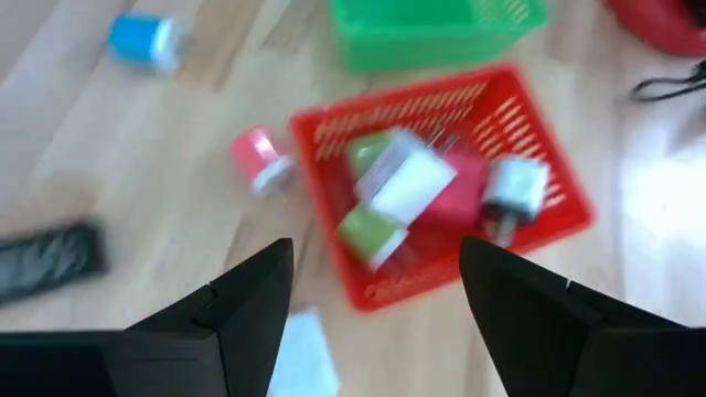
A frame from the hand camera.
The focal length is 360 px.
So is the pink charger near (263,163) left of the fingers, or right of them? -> left
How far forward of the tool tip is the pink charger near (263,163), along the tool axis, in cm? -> 11.3
